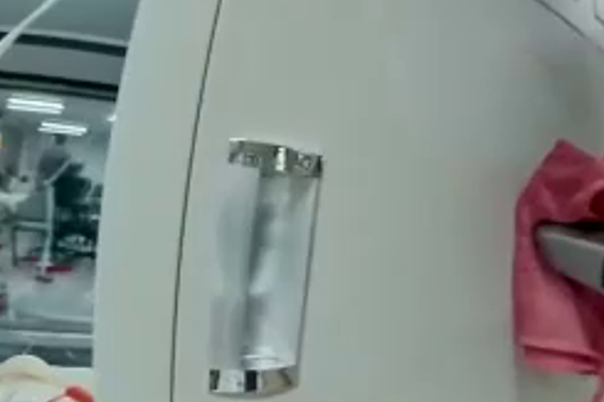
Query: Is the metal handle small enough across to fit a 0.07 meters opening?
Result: yes
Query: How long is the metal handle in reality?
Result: 0.11 meters or so.
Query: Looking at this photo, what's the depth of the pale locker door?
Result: It's roughly 0.18 meters from the lens.
